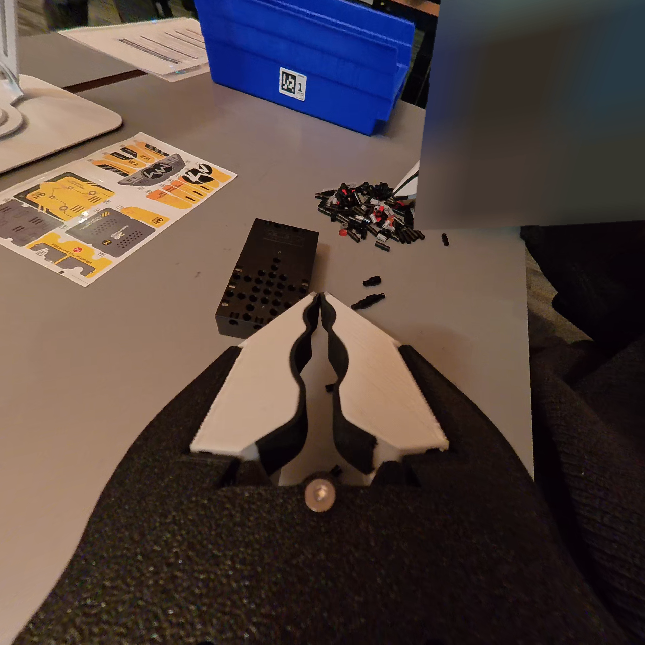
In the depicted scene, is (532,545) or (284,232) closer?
(532,545)

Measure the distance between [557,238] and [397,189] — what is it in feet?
0.680

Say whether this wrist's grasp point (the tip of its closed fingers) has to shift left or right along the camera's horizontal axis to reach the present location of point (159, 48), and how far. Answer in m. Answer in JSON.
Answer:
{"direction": "left", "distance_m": 0.276}

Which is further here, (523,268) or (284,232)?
(523,268)

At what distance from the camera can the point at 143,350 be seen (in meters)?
0.178

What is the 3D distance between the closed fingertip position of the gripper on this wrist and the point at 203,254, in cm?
13.7

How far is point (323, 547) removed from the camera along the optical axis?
0.148 ft

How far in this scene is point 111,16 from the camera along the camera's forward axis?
2.320m

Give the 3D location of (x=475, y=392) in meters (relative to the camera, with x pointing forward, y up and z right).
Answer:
(0.206, -0.054, 0.117)

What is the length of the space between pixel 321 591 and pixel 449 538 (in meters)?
0.023

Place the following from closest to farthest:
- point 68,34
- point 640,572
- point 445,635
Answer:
point 445,635
point 640,572
point 68,34

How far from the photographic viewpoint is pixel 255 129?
0.369 metres

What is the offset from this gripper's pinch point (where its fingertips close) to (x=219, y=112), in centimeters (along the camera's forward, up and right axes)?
(22.4, 27.8, -14.3)

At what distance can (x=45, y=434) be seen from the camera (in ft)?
0.472

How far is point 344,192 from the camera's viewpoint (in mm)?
312

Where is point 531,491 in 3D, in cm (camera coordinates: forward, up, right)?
(5.6, -3.5, 4.4)

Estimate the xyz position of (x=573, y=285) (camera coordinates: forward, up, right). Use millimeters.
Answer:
(343, 47, 319)

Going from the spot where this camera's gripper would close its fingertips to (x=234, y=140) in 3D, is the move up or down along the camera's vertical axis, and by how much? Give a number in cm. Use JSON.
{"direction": "up", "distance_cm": 21.6}

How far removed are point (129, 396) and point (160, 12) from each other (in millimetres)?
3222

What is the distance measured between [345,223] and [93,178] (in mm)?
247

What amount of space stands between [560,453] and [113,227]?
381 millimetres

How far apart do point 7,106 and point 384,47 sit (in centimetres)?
42.0

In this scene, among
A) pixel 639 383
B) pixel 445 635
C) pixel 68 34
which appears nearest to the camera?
pixel 445 635

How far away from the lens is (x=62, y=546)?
12.3cm

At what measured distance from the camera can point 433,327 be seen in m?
0.235

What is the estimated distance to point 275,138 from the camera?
0.365m

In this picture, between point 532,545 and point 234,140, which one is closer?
point 532,545
